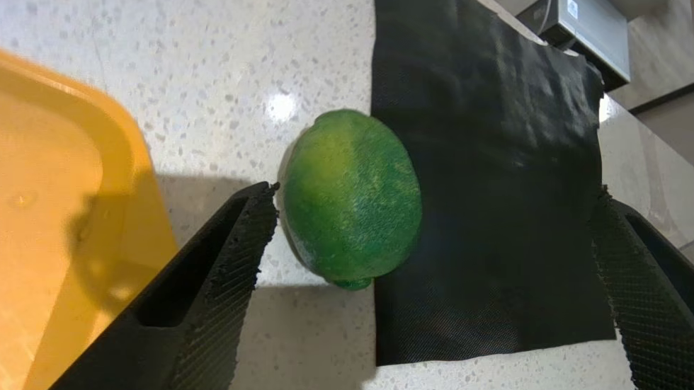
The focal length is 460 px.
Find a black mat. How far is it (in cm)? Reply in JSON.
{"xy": [486, 182], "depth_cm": 34.0}
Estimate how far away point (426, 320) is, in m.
0.281
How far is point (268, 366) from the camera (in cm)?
21.9
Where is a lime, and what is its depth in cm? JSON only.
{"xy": [352, 197], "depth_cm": 20.3}
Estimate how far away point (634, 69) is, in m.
2.398
